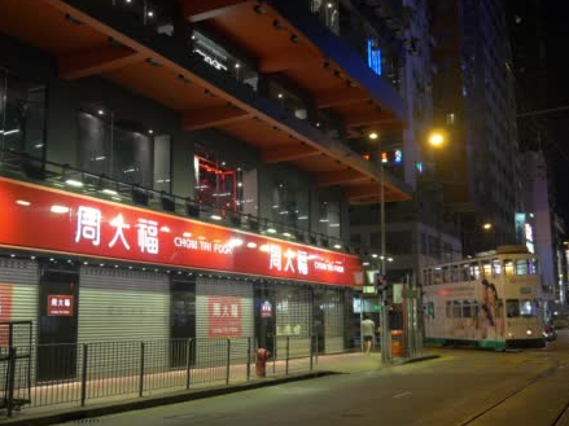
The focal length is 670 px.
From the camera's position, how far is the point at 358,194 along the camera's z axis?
35841 millimetres

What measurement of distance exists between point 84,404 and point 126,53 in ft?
29.2

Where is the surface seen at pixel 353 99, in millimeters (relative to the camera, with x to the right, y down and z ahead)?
(2940, -4885, 28612)

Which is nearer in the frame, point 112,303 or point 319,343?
point 112,303

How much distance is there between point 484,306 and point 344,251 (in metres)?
8.04

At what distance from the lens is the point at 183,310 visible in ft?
71.1

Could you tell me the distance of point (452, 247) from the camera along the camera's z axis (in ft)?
235

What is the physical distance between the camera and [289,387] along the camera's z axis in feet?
58.7

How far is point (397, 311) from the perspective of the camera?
42.2 m

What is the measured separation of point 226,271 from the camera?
22.9m

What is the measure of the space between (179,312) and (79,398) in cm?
741

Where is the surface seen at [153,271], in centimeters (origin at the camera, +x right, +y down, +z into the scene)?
(-402, 179, 2031)

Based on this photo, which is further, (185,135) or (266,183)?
(266,183)

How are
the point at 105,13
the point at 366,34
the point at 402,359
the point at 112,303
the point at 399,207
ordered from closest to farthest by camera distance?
the point at 105,13
the point at 112,303
the point at 402,359
the point at 366,34
the point at 399,207

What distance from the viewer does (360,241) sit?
215 ft

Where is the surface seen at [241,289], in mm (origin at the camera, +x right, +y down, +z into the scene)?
(-1624, 2904, 25202)

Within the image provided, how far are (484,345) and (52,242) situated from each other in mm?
25987

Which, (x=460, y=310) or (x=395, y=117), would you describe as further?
(x=460, y=310)

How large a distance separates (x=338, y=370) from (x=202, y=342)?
499cm

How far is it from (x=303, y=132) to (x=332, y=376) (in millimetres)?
9329

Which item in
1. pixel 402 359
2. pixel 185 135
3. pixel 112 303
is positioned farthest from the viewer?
pixel 402 359

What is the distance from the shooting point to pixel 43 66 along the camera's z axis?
56.9 feet

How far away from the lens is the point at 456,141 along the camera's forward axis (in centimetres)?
7350
